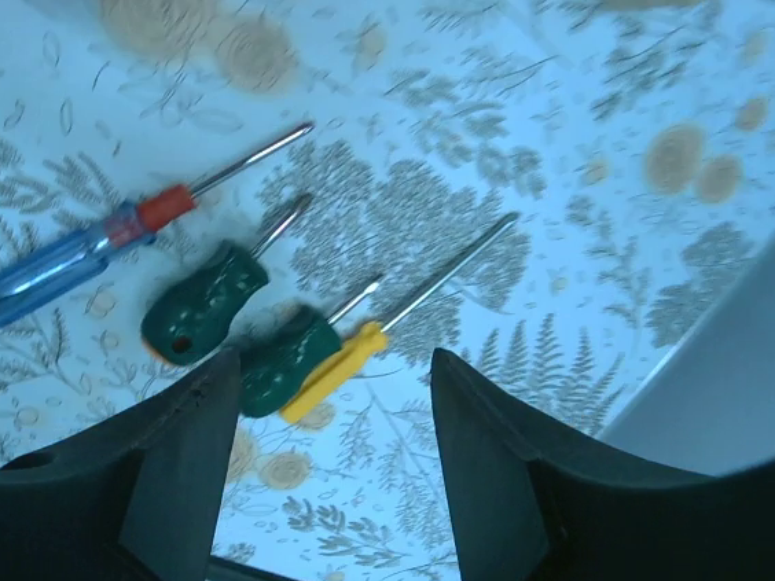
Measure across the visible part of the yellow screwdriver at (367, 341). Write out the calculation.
Real size ≈ 16.1 cm
Endpoints: (283, 418), (510, 212)
Size in pixels = √((510 - 283)² + (418 - 212)²) = 307 px
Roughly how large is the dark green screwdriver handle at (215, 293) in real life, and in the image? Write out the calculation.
Real size ≈ 5.6 cm
Endpoints: (156, 353), (252, 258)
Size in pixels = √((252 - 156)² + (353 - 258)²) = 135 px
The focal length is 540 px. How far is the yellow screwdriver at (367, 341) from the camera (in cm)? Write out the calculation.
Distance = focal length × real size / size in pixels = 540 × 16.1 / 307 = 28.3 cm
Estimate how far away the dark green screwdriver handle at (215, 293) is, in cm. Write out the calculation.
Distance = focal length × real size / size in pixels = 540 × 5.6 / 135 = 22.4 cm
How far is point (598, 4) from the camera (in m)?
0.256
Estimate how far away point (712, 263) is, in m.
0.345
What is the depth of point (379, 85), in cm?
24.2
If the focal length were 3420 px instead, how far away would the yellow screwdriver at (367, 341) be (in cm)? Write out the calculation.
Distance = focal length × real size / size in pixels = 3420 × 16.1 / 307 = 179.4 cm
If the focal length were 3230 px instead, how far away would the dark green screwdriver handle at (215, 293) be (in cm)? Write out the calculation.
Distance = focal length × real size / size in pixels = 3230 × 5.6 / 135 = 134.0 cm
